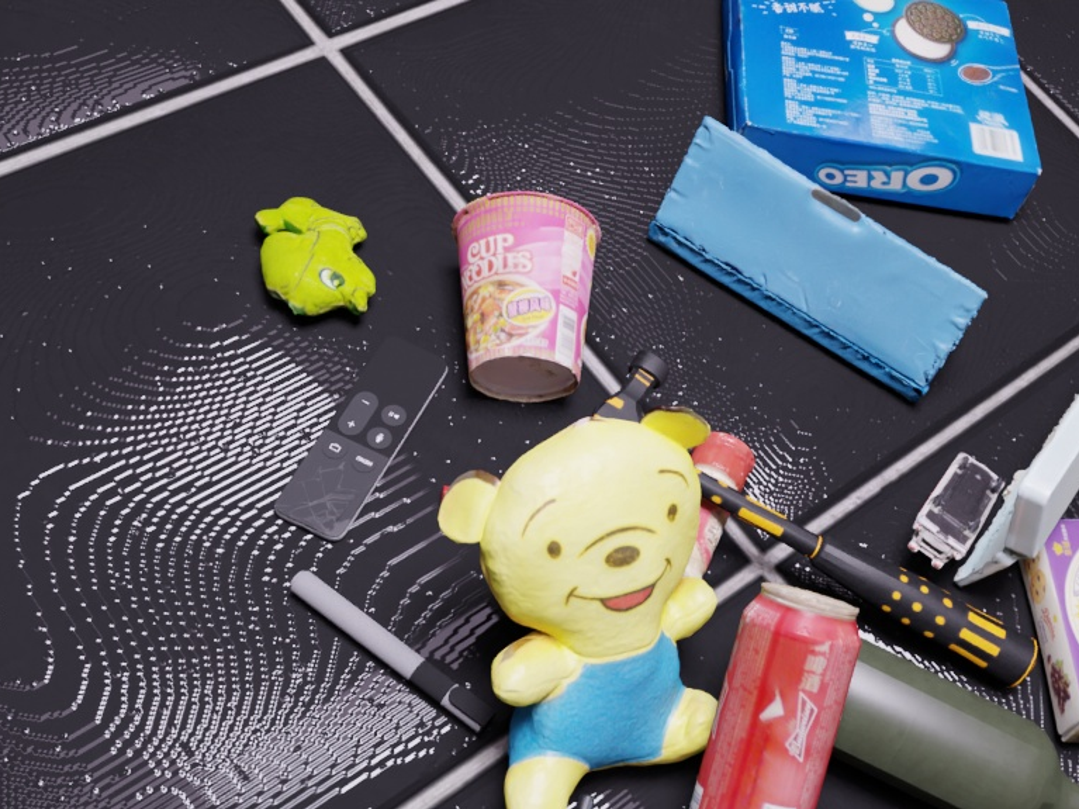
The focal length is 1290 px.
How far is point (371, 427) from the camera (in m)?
0.80
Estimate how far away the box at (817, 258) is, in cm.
90.1
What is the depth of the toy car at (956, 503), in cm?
85.9
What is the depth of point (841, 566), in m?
0.78
